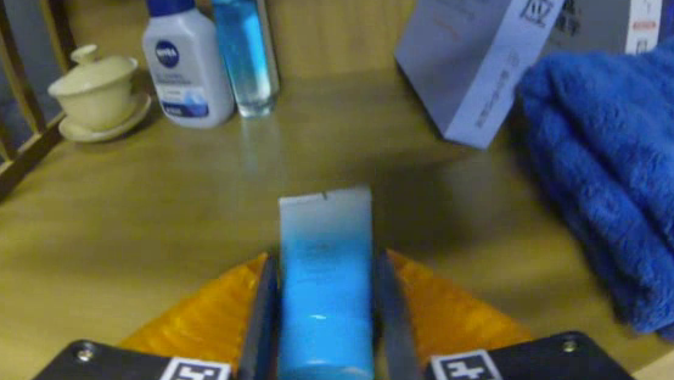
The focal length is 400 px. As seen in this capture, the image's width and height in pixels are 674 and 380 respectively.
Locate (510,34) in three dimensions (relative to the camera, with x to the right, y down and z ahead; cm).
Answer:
(9.5, -9.1, 18.4)

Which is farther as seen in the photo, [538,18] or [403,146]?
[403,146]

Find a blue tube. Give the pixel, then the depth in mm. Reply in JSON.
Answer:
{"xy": [327, 290], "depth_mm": 134}

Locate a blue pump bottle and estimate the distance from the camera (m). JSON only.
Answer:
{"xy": [240, 22], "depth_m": 0.252}

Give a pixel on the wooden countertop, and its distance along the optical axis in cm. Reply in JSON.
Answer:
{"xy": [146, 202], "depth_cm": 22.1}

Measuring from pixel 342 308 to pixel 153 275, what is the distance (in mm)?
98

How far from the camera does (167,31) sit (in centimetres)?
23.6

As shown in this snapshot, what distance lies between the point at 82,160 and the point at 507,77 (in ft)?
0.998

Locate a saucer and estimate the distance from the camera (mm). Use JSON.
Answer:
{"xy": [106, 133], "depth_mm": 278}

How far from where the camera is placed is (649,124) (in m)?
0.123

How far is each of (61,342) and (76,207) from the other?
11.5 centimetres

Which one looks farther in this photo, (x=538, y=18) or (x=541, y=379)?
(x=538, y=18)

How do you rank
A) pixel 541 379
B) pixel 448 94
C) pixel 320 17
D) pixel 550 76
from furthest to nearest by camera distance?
pixel 320 17, pixel 448 94, pixel 550 76, pixel 541 379

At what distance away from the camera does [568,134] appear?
15.8 cm

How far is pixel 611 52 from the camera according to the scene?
20.1cm

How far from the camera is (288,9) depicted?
311 millimetres

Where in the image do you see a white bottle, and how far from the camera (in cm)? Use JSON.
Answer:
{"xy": [184, 57], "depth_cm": 25.0}

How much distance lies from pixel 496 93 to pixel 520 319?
14.1cm

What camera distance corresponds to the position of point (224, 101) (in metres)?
0.286

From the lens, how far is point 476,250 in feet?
0.563

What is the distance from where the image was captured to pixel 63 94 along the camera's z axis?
24.7 cm

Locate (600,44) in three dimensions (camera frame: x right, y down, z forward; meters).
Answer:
(0.180, -0.100, 0.209)
